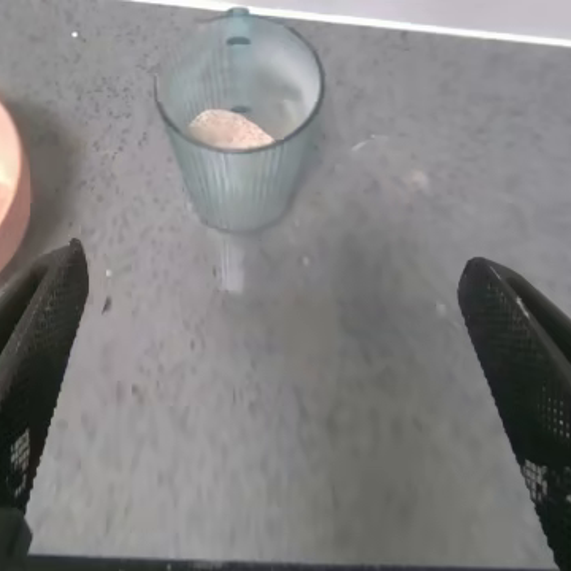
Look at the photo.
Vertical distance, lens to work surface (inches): 12.4
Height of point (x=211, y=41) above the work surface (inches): 3.8
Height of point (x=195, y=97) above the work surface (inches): 3.1
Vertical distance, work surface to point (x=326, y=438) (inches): 0.0
